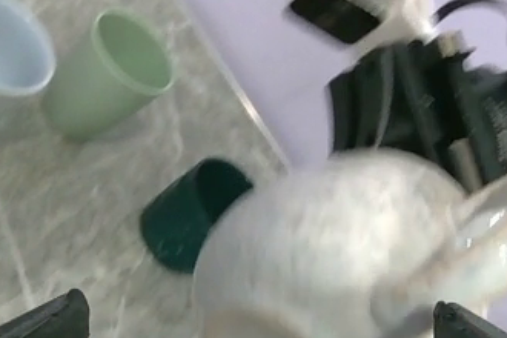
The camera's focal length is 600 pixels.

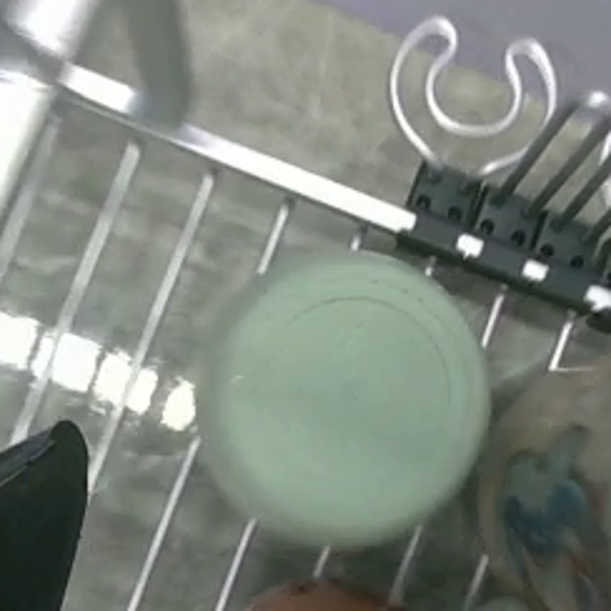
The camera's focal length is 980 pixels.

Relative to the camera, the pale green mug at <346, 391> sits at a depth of 18.4 cm.
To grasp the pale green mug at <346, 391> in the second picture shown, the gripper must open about 5.6 cm.
